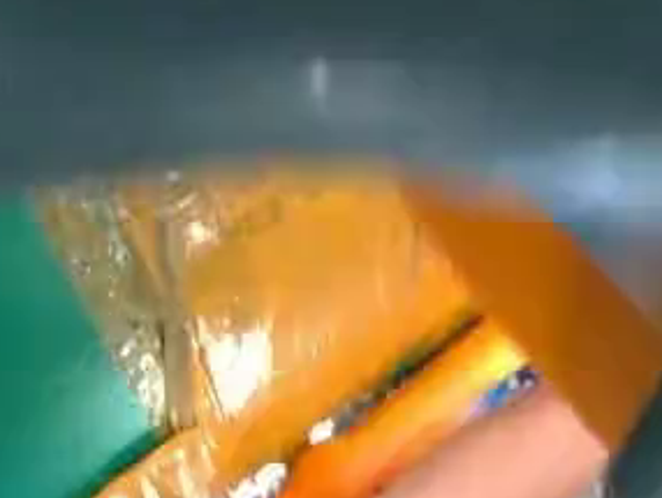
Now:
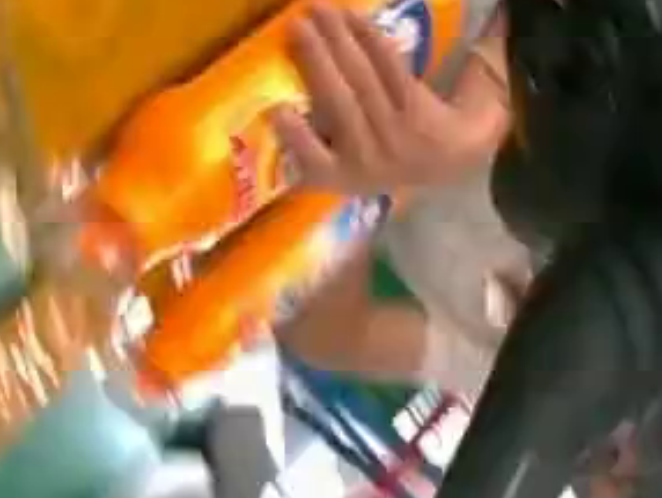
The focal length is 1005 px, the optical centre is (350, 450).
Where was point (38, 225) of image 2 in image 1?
[175, 377]
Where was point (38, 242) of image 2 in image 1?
[172, 393]
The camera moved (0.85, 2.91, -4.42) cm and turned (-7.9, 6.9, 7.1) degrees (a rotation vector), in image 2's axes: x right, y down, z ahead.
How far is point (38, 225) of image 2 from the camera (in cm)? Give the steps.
Same point in image 1: (175, 377)
Lens distortion: small
With the camera's turn undone = (175, 377) rotated by (7.9, -6.9, -7.1) degrees = (26, 263)
Disparity in y = 263 - 225 = 38 px
Pixels from centre = 263 - 450 = -187 px
Depth = (focal length * move down - pixels from centre * move ahead) / disparity = (1005 * 2.91 - (-187) * (-4.42)) / 38 = (2924.55 - 826.54) / 38 = 2098.01 / 38 = 55.2 cm
